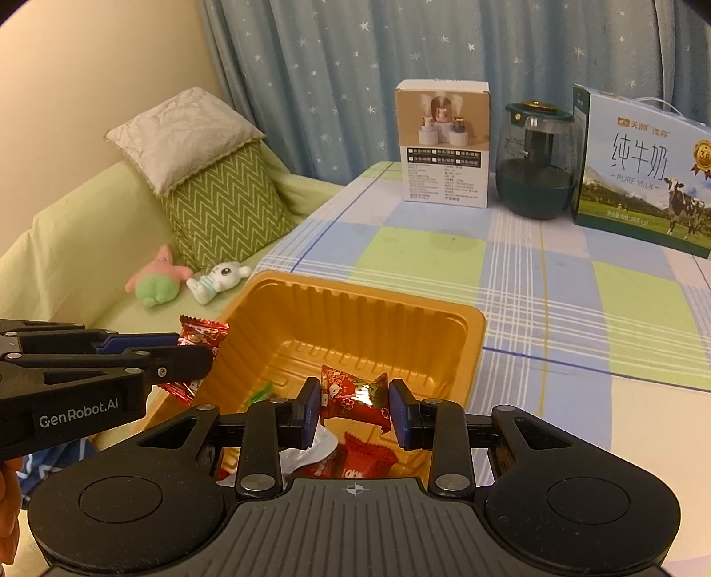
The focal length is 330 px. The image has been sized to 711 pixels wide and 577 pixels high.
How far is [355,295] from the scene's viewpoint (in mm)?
274

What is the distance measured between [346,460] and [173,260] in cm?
110.4

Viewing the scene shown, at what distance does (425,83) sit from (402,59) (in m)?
0.426

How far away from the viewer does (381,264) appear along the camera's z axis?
39.9 cm

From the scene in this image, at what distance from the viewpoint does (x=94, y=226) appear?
0.826 metres

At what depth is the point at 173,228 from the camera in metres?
1.017

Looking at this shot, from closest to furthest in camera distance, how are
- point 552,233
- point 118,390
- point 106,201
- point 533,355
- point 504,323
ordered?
point 118,390 → point 533,355 → point 504,323 → point 552,233 → point 106,201

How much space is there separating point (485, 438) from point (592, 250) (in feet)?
1.352

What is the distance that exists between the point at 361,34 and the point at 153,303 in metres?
1.027

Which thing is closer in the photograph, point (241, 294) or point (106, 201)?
point (241, 294)

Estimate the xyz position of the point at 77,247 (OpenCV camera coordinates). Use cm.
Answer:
(-91.2, -19.6, 80.3)

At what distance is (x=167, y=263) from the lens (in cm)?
100.5

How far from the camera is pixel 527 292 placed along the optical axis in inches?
12.93

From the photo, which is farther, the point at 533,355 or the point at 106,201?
the point at 106,201

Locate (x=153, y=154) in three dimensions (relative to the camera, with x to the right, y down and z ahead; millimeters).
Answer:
(-631, -480, 828)

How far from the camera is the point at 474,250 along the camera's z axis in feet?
1.293

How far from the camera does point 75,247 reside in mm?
794

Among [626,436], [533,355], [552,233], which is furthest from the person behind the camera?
[552,233]

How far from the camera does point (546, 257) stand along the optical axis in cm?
36.5

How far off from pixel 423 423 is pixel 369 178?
1.898 ft

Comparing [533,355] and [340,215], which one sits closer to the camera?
[533,355]

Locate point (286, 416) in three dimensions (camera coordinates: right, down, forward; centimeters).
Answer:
(-2.1, 3.3, 9.6)

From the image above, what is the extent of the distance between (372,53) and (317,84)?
288mm
